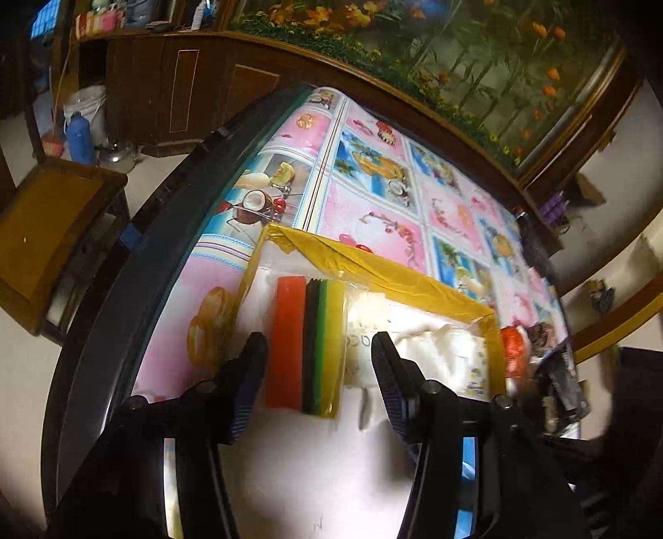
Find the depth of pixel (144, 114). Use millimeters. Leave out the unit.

902

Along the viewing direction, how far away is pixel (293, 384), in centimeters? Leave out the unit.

12.2

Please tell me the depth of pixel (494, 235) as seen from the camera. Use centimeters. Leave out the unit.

41.3

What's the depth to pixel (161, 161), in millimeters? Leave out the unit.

1065

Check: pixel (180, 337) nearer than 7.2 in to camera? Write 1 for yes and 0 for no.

1

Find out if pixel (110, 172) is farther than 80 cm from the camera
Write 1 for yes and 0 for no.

0

